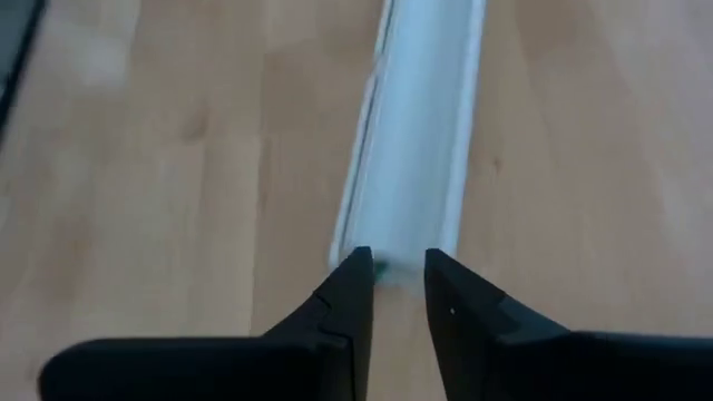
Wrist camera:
- duct visible: Yes.
